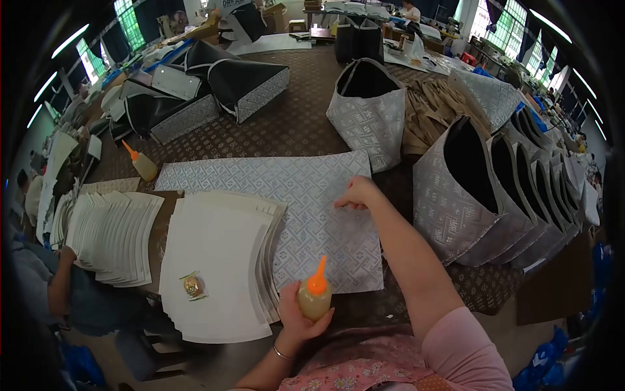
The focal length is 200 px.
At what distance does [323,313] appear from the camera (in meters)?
0.32

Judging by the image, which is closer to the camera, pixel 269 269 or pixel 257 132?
pixel 269 269

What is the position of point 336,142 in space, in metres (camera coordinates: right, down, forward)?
(0.065, -0.171, 0.593)

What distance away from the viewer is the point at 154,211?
1.518 feet

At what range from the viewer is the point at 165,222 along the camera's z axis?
17.67 inches

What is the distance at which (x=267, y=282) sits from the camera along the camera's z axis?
1.282 ft

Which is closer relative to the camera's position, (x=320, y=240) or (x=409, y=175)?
(x=320, y=240)

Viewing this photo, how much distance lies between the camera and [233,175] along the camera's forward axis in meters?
0.53

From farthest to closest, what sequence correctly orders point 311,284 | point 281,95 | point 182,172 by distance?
point 281,95, point 182,172, point 311,284

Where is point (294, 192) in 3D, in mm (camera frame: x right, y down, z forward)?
(-52, -16, 504)

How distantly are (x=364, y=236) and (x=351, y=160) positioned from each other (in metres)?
0.21

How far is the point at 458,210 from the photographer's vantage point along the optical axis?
27.0cm

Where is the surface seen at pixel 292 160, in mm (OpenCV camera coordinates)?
(-63, -108, 556)

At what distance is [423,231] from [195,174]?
632 millimetres

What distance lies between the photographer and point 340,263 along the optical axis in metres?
0.42

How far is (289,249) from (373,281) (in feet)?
0.65

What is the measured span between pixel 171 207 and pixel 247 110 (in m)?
0.40

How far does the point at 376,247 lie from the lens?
0.43 meters

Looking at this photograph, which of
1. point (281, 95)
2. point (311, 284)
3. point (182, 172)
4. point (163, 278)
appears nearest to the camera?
point (311, 284)

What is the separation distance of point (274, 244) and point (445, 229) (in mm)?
360

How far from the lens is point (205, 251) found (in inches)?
15.28

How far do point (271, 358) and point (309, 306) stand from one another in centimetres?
16.6

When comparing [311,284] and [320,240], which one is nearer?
[311,284]
